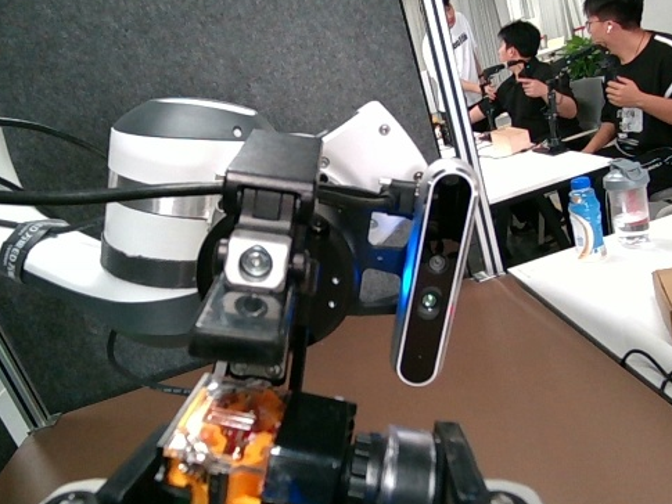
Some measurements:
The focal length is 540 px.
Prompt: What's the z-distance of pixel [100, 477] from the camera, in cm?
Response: 102.1 centimeters from the camera.

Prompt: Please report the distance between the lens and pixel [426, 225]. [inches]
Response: 7.6 inches, roughly.

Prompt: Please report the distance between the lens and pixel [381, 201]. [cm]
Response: Roughly 20.6 centimeters.

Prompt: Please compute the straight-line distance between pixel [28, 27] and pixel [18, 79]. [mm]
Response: Roughly 112 millimeters.

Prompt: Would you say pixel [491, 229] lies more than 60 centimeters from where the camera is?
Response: Yep

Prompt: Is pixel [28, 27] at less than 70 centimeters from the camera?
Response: Nope

